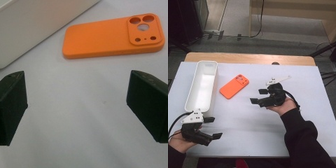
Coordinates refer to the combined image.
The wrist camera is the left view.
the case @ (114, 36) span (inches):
5.9
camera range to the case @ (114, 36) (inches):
9.5
